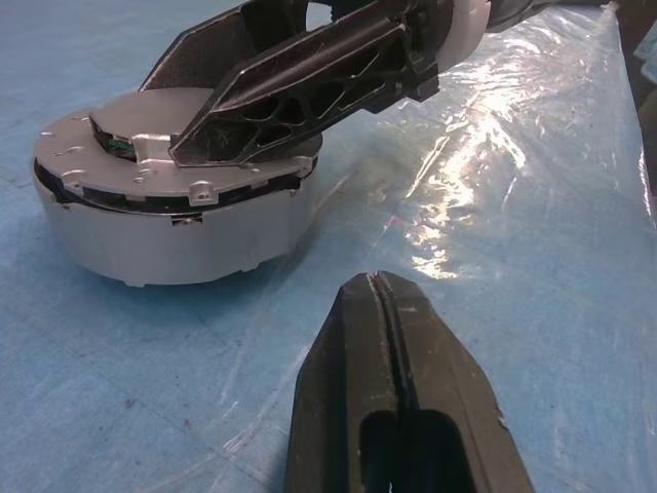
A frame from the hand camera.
Q: What is the distance between the camera and the motor housing at (174, 231), in cm? Format: JSON
A: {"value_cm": 10.8}
Q: What is the distance between the camera and the point at (642, 229), in cm? Format: JSON
A: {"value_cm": 22.6}
Q: What is the distance between the camera and the point at (564, 219), in cm? Format: JSON
A: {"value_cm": 22.0}
Q: What is the distance between the camera and the point at (471, 39), in cm? Format: JSON
A: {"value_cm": 14.3}
